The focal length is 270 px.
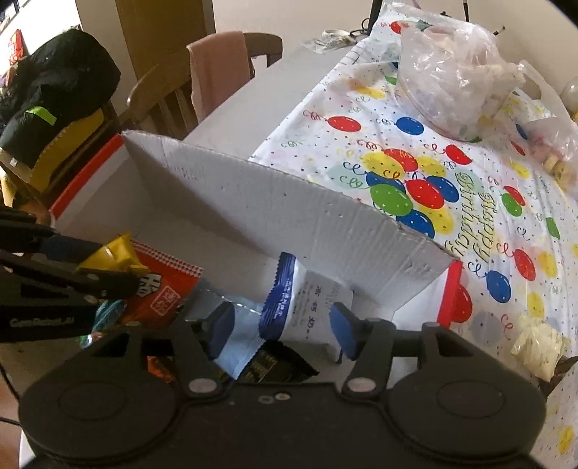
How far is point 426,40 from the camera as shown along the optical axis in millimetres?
276

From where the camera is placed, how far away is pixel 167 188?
0.731ft

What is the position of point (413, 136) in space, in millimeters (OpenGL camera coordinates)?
(187, 156, -333)

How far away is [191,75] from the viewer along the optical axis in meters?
0.498

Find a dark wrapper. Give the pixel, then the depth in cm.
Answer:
(274,368), 15.9 cm

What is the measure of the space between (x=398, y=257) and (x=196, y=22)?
2528 millimetres

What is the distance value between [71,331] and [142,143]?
154 millimetres

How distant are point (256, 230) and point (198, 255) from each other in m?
0.067

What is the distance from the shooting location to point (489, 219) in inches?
10.47

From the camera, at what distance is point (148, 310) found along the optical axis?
16.7 cm

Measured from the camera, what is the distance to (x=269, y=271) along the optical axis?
0.764ft

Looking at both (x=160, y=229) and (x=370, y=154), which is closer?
(x=160, y=229)

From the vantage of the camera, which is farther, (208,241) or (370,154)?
(370,154)

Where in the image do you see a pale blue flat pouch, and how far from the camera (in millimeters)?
(238, 346), 169 millimeters

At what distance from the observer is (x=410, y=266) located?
15.5 centimetres

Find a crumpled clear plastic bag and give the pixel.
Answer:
(451, 72)

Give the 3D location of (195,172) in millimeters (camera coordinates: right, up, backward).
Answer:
(-65, 54, -187)

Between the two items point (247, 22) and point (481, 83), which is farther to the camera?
point (247, 22)

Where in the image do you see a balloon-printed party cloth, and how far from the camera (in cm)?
(433,188), 28.6 cm

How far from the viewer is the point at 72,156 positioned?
1.168m

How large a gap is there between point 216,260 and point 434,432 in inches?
8.73
